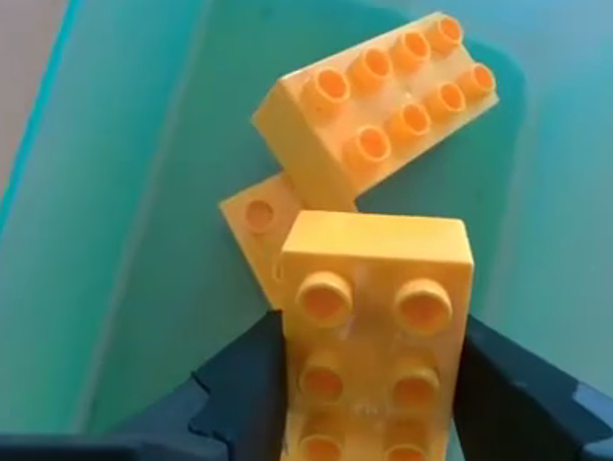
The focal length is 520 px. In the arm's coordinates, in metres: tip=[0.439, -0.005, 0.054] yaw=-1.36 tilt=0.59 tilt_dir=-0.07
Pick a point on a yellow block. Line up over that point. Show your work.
Yellow block: at (374, 365)
Where the gripper would land: (370, 340)
Offset right in the image ~ -0.005 m
Offset up in the image ~ -0.005 m
Image right, in the arm's axes = (cos(yaw), sin(yaw)) = (cos(-1.36), sin(-1.36)) = (0.209, -0.978)
Image up, in the arm's axes = (-sin(yaw), cos(yaw)) = (0.978, 0.209)
Move = offset right * image right + offset up * image up = -0.005 * (0.209, -0.978) + (-0.005) * (0.978, 0.209) = (-0.006, 0.004) m
New position = tip + move = (0.439, -0.005) + (-0.006, 0.004) = (0.433, -0.001) m
Length of the move = sqrt((-0.006)**2 + 0.004**2) = 0.007 m
Lined up before moving (within 0.02 m)? 0.007 < 0.02, so yes
